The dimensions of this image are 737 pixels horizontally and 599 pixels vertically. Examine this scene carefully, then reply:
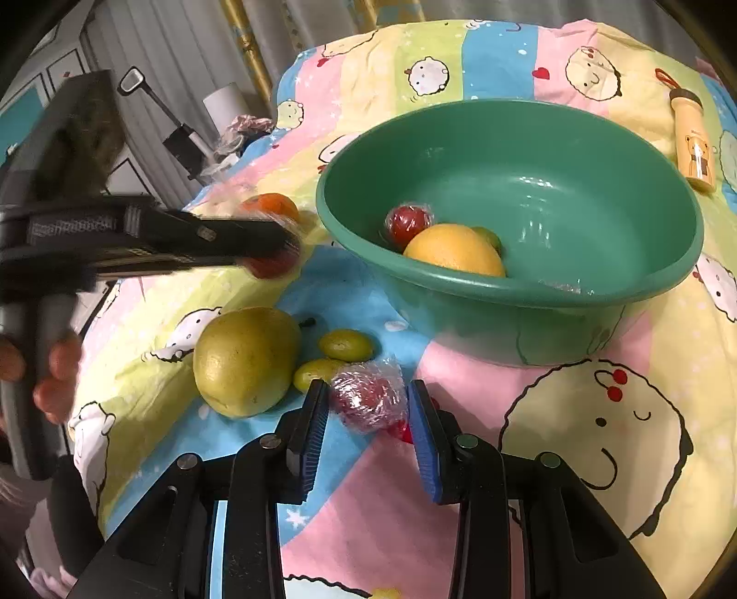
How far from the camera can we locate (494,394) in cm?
11.7

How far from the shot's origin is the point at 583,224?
15.3 centimetres

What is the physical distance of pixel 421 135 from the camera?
184mm

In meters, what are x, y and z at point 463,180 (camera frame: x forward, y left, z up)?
(0.208, -0.081, 0.112)

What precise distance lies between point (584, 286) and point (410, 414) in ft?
0.422

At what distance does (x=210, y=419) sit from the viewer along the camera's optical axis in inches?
5.87

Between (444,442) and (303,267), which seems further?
(303,267)

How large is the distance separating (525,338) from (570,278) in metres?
0.094

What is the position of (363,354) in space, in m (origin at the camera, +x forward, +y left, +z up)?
(0.143, 0.001, -0.020)

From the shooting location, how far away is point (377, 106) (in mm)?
424

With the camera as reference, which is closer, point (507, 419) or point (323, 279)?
point (507, 419)

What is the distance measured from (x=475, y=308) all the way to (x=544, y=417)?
0.069 meters

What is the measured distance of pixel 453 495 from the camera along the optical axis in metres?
0.064

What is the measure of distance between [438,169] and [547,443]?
0.207m

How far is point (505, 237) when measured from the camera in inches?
6.87

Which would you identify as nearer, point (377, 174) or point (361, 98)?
point (377, 174)

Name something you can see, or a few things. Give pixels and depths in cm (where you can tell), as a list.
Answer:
- large yellow-green pear (246,362): 12.0 cm
- yellow-orange fruit (453,251): 11.5 cm
- basin (575,295): 5.6 cm
- green fruit (490,237)
- yellow bottle (693,148)
- wrapped red fruit (407,221): 17.1 cm

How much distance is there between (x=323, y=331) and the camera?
169mm
